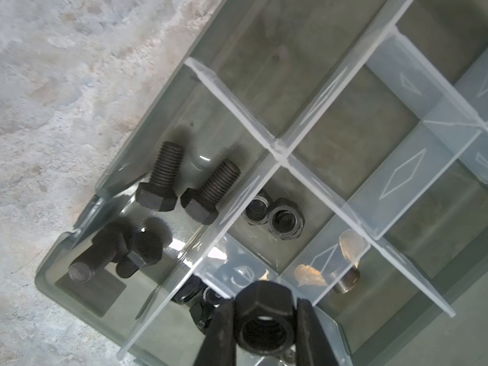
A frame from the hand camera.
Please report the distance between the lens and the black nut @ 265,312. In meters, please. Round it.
0.08
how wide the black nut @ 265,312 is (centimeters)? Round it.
2
